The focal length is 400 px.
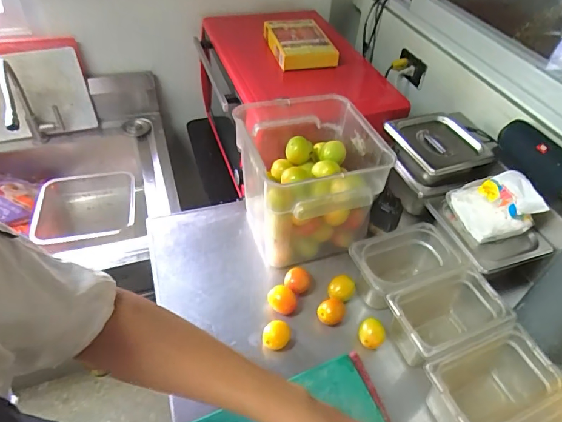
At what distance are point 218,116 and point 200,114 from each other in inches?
2.40

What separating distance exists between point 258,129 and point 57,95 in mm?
709

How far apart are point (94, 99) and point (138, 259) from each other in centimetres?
61.5

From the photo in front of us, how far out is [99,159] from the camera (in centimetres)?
126.4

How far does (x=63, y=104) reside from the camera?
3.710 ft

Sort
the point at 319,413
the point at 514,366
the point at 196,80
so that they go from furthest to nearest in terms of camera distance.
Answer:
the point at 196,80, the point at 514,366, the point at 319,413

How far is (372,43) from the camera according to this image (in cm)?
122.5

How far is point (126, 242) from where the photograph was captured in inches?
36.26

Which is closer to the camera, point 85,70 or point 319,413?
point 319,413

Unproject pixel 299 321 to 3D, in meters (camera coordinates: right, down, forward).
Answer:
(0.032, 0.179, 0.664)

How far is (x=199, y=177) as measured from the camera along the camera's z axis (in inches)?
58.08

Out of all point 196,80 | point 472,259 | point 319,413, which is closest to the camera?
point 319,413

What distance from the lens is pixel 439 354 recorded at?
0.532 m

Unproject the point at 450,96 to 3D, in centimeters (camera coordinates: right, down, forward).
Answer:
(43.7, -29.6, 98.3)

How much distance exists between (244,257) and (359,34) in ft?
3.481

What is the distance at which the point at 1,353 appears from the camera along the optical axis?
29.8 centimetres

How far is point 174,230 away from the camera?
2.574ft

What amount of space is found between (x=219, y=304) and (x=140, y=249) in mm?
307

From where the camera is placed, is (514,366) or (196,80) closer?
(514,366)

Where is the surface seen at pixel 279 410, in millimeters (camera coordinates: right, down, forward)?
(-1, 206, 428)

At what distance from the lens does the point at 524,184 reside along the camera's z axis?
0.636 metres

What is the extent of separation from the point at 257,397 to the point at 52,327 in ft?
0.697

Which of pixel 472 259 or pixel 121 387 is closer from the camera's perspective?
pixel 472 259
